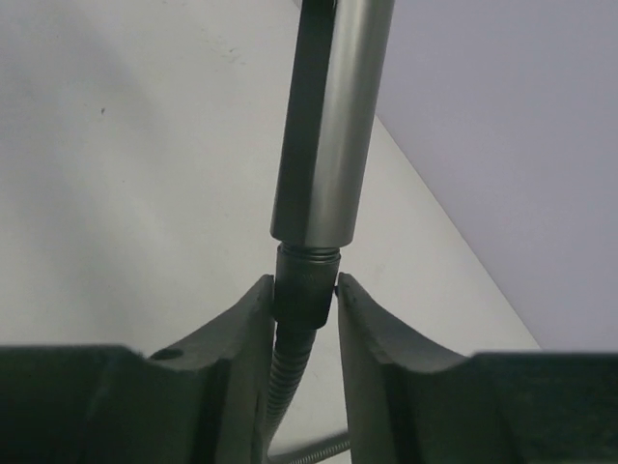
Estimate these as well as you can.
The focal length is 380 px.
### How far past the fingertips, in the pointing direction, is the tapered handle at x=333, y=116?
approximately 2.3 cm

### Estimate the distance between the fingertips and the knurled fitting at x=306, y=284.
approximately 2.1 cm

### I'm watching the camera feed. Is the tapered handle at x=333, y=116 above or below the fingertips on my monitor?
above

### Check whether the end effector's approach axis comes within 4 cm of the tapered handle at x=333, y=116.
no

